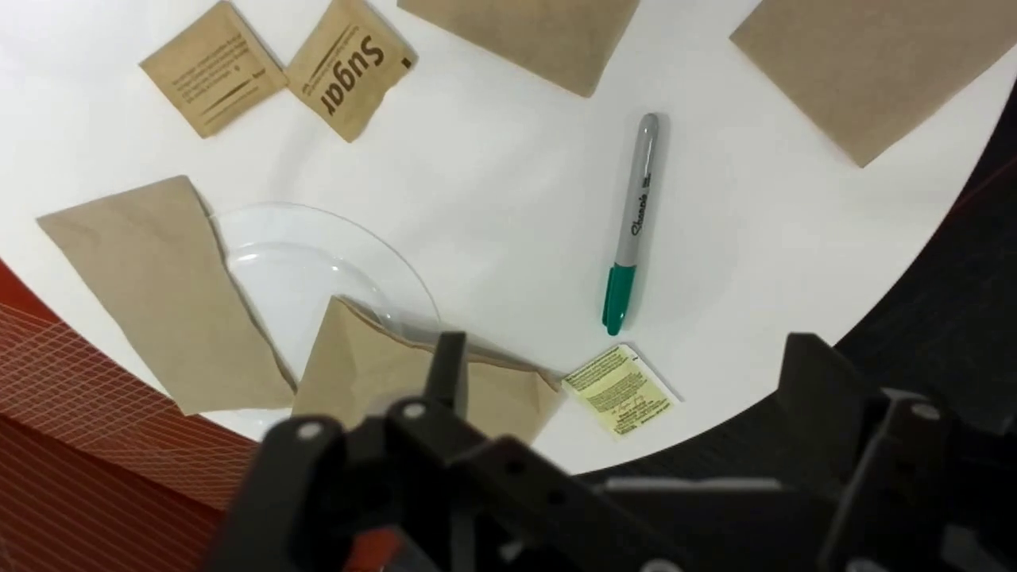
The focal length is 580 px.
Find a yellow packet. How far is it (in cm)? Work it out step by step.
Pixel: (621, 391)
Edges: (593, 413), (648, 366)
Span in the image = sqrt((648 - 593)^2 + (413 - 366)^2) = 72 px
Real span ≈ 5.2 cm
Distance from the camera = focal length * real span / span in the image = 580 * 5.2 / 72 = 41.9 cm
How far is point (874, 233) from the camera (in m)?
0.332
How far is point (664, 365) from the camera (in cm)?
38.5
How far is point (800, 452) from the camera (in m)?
1.353
